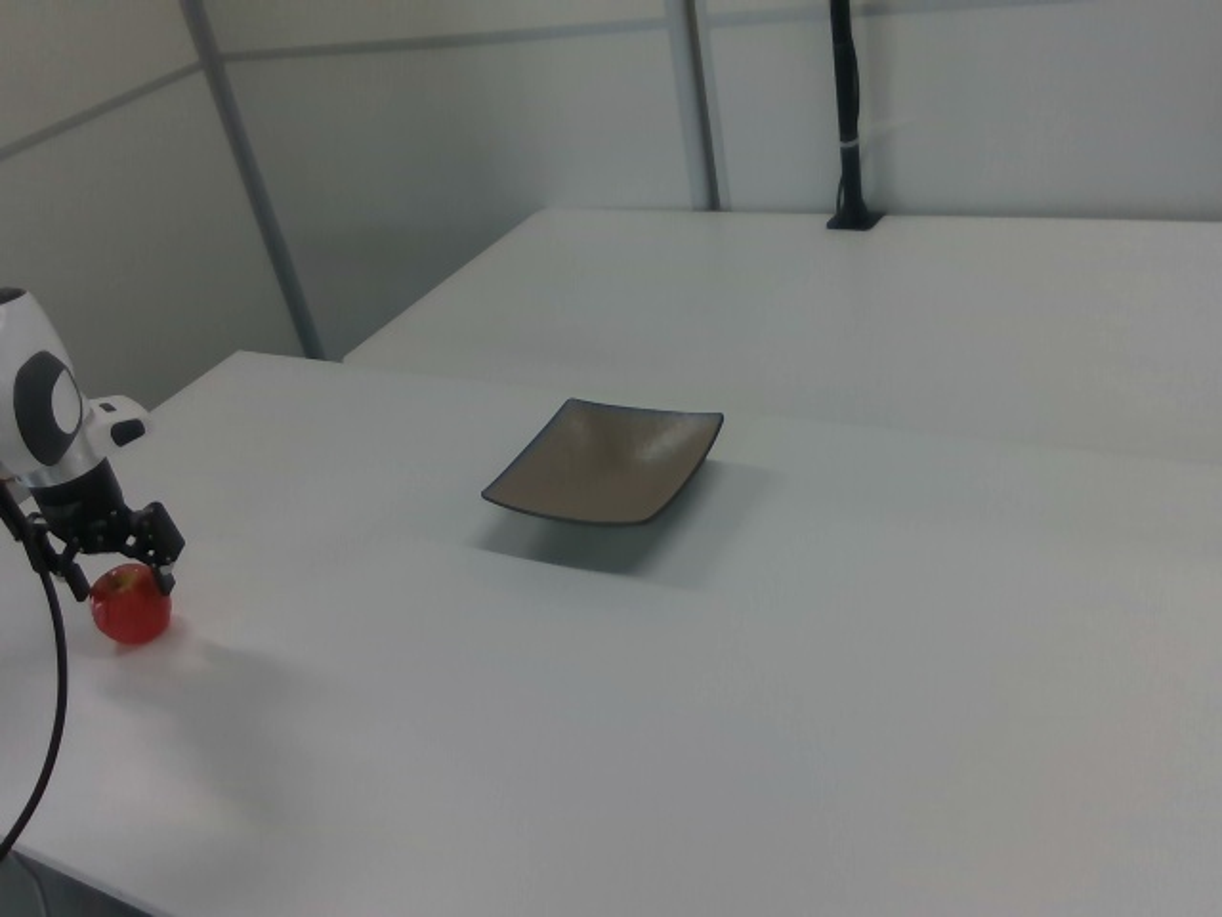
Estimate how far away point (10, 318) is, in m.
0.998
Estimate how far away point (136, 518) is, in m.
1.152
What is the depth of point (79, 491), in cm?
110.2
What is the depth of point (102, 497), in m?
1.122
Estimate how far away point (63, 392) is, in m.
1.003
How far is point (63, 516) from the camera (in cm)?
111.0
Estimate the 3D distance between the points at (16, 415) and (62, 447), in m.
0.057
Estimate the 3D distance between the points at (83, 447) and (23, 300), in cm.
14.7
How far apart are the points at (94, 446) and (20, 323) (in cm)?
14.0
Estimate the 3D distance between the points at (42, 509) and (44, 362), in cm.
18.0
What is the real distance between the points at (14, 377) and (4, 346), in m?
0.039
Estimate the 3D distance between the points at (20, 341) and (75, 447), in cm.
12.4
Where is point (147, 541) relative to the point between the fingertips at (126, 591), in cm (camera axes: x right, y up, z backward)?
3.5, 5.4, 3.2
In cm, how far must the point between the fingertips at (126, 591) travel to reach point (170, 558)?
8.6
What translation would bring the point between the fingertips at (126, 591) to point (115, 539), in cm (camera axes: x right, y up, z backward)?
1.4, 5.8, 6.2
